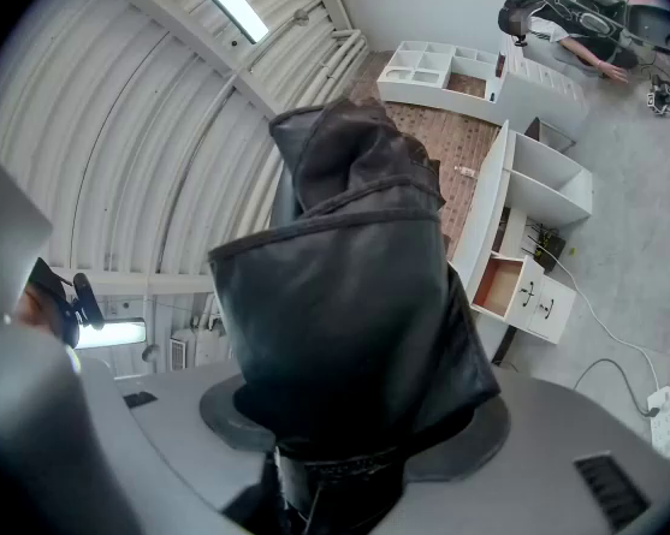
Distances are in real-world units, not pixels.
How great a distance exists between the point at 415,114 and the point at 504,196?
145.6cm

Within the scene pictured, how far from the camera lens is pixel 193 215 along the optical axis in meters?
1.531

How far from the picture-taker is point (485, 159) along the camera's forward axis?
110.7cm

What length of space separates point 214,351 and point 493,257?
2.814 meters

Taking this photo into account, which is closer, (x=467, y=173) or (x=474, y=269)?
(x=474, y=269)

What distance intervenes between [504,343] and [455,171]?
1552 millimetres

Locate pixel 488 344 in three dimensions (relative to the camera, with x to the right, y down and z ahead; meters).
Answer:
(1.228, 0.639, 1.125)

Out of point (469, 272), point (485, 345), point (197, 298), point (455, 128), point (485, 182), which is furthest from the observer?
point (197, 298)

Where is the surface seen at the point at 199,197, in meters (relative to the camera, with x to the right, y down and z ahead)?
(-1.338, -0.665, 1.507)

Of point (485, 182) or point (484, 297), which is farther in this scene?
point (485, 182)

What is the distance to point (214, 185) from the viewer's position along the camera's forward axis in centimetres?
158.8

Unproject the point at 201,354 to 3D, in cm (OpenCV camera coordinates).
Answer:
(-153.7, 99.1, 175.4)

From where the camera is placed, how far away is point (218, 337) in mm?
1929

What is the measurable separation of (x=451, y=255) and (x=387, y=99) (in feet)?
6.007

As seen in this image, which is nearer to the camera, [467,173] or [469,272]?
[469,272]

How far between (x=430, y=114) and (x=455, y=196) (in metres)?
1.002

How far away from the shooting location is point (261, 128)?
5.519 feet

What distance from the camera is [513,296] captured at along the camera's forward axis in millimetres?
569

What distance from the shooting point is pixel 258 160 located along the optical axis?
185.8 centimetres

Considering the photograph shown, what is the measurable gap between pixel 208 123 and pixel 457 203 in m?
2.365

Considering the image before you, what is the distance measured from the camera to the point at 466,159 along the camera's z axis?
128.3 centimetres

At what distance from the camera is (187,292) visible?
1581mm

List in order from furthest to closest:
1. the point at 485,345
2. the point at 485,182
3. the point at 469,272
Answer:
1. the point at 485,345
2. the point at 485,182
3. the point at 469,272
